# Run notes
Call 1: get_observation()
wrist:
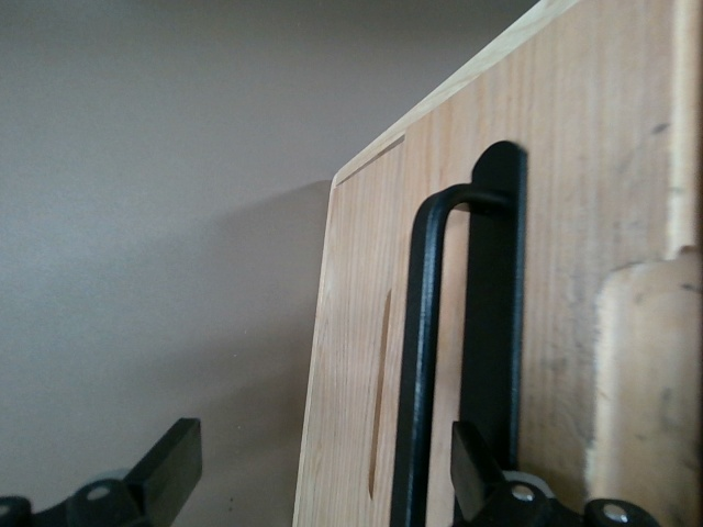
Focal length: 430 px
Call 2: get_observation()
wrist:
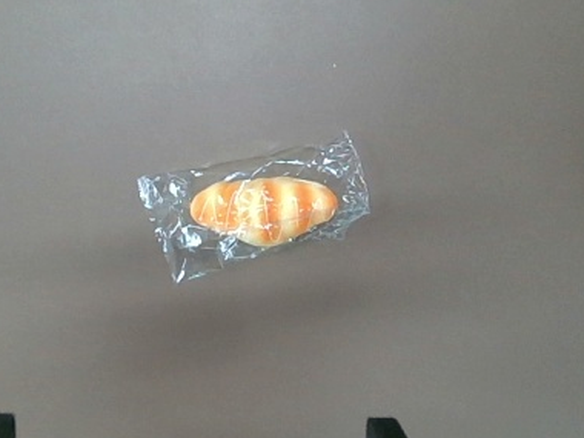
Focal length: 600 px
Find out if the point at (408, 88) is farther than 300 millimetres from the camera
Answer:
yes
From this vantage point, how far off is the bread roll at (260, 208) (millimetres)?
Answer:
That's 531 millimetres.
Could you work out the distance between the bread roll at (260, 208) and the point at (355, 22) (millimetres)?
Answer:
Looks like 187 millimetres.
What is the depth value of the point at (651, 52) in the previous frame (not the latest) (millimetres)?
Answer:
Close to 111 millimetres.
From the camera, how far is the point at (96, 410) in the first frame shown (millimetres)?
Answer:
That's 322 millimetres.
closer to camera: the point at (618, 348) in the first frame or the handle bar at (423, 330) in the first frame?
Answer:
The point at (618, 348) in the first frame, I think.
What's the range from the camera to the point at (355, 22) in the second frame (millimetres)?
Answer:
Looks like 537 millimetres.
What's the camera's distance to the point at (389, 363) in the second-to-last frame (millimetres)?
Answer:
236 millimetres from the camera.
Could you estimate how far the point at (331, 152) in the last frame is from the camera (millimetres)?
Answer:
That's 553 millimetres.
